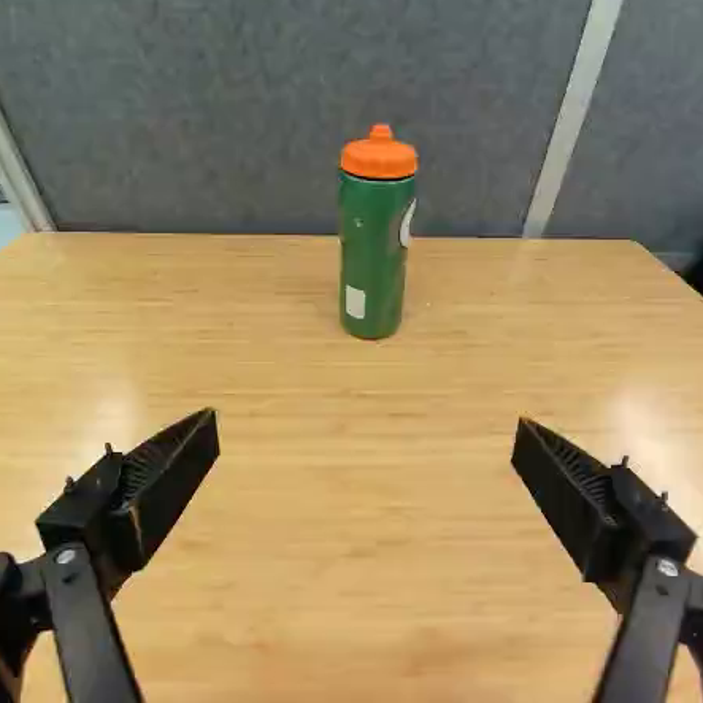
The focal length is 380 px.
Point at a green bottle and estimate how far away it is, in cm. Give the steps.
Pixel: (370, 251)
Edges: (378, 124), (378, 338)
Size in the image = 338 - 124 = 214 px
Physical size: about 21.3 cm
Depth = focal length * physical size / size in the image = 380 * 21.3 / 214 = 37.8 cm
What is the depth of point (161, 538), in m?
0.13
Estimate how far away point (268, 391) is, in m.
0.38
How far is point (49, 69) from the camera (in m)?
0.50
